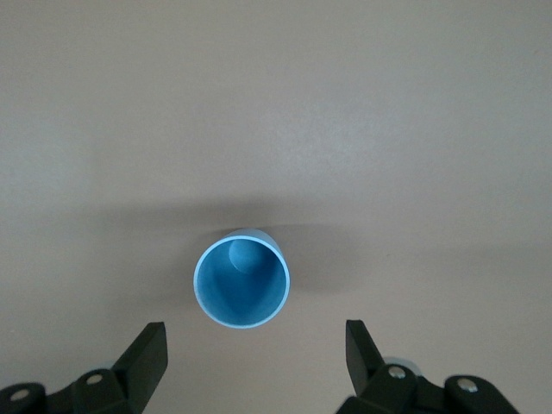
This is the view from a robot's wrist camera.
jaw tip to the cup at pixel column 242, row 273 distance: 8 inches
